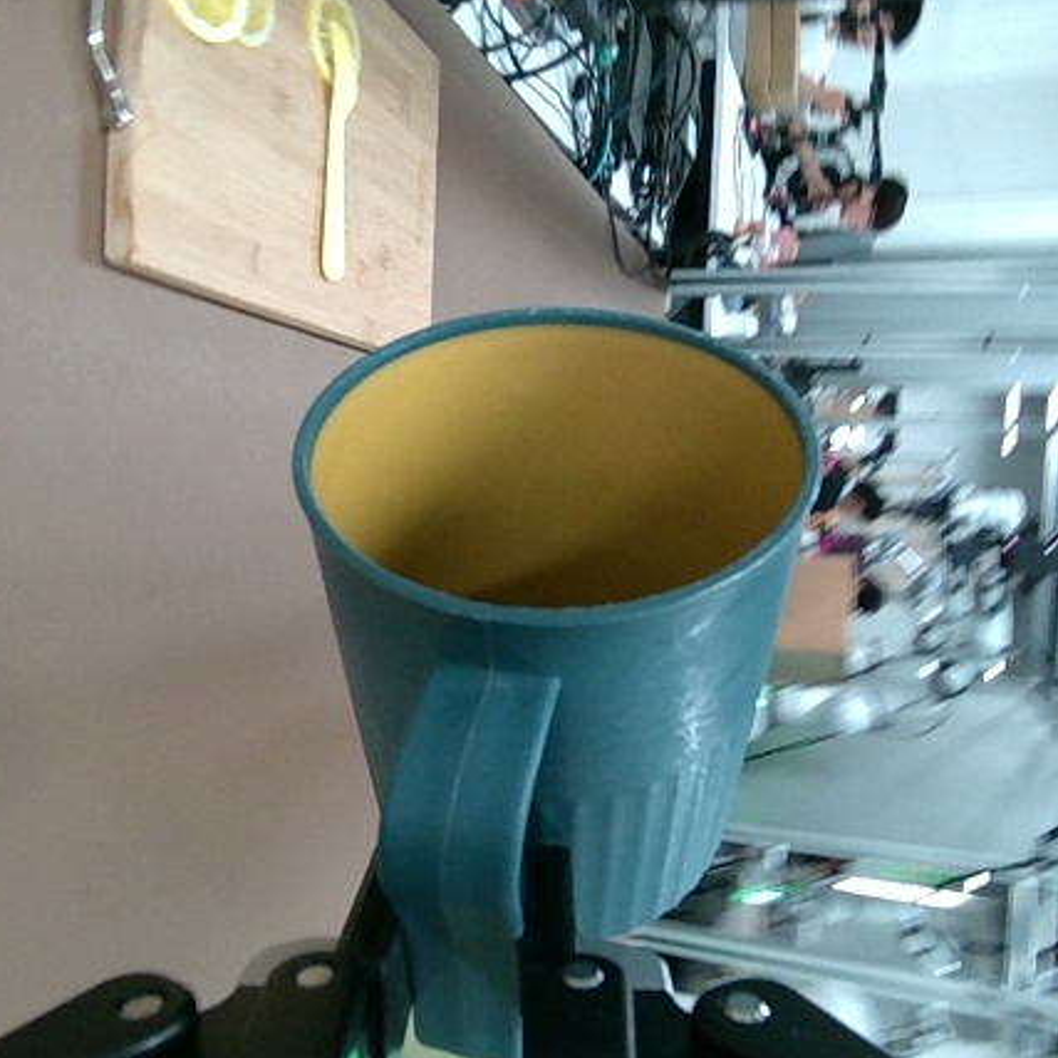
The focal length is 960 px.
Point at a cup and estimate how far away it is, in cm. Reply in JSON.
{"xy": [553, 499], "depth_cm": 18.8}
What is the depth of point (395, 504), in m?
0.174
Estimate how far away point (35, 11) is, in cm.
40.9
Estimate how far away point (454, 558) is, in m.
0.189
